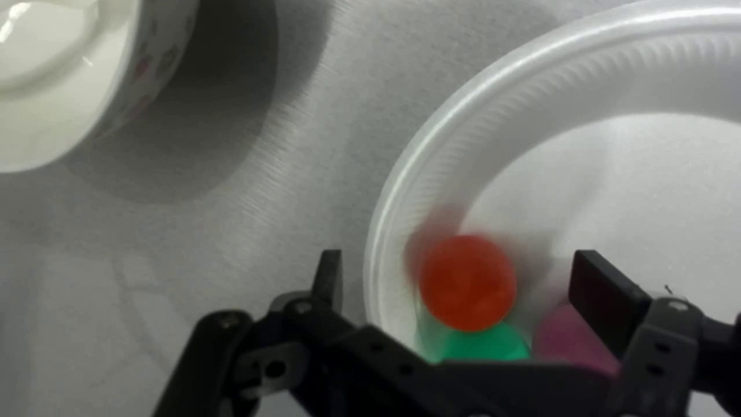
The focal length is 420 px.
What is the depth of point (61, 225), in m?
0.273
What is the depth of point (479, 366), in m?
0.096
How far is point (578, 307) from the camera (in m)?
0.154
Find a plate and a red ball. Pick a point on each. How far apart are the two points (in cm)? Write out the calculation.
Plate: at (575, 155), depth ~ 17.0 cm
Red ball: at (466, 275), depth ~ 16.6 cm
Difference in the image plane ~ 6.5 cm
Depth difference = 17.0 - 16.6 = 0.4 cm
Straight-line distance = sqrt(difference in the image plane**2 + depth difference**2) = sqrt(6.5**2 + 0.4**2) = 6.5 cm
